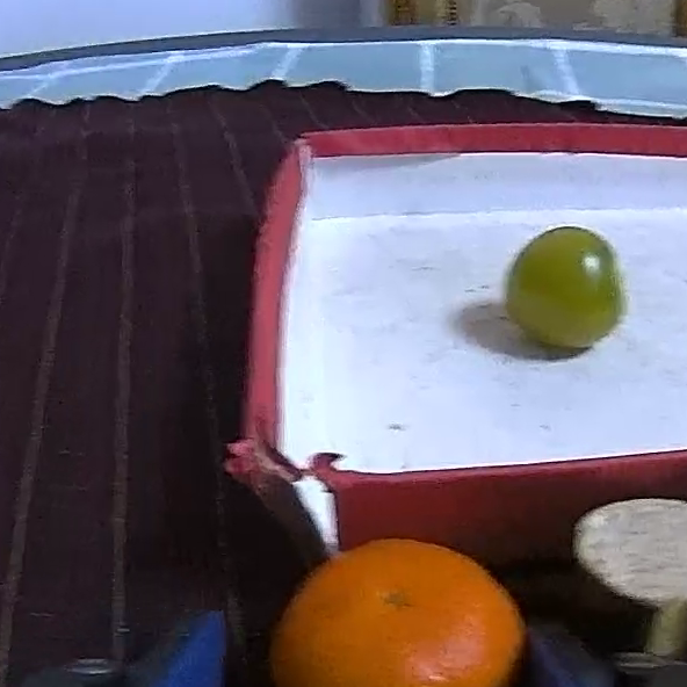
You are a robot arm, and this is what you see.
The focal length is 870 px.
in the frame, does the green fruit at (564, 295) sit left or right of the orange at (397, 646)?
right
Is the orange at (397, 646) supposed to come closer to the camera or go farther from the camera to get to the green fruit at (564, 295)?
farther
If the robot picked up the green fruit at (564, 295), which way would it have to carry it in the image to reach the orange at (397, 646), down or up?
down
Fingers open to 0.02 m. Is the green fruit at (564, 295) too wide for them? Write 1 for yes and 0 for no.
1
